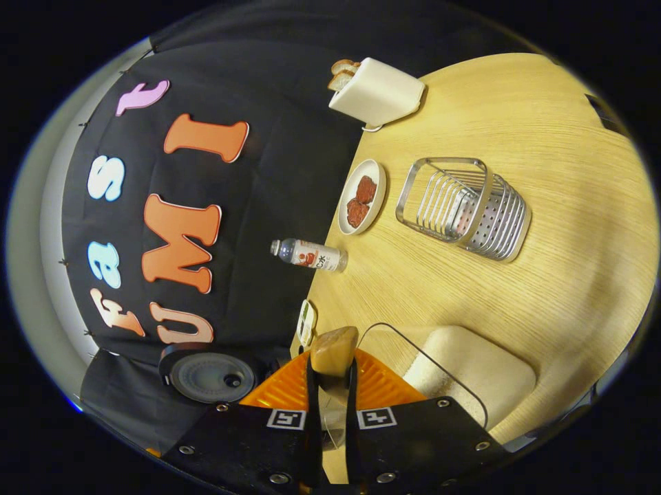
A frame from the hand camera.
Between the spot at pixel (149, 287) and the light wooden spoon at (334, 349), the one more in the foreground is the light wooden spoon at (334, 349).
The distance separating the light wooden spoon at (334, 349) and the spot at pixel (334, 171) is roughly 71 cm.
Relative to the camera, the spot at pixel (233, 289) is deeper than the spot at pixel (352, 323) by 32 cm.
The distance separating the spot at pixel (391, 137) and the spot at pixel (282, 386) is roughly 56 cm.
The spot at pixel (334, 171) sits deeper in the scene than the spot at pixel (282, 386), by 63 cm.
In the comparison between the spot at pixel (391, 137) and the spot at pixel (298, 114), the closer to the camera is the spot at pixel (391, 137).
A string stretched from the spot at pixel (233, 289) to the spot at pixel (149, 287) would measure 38 cm.
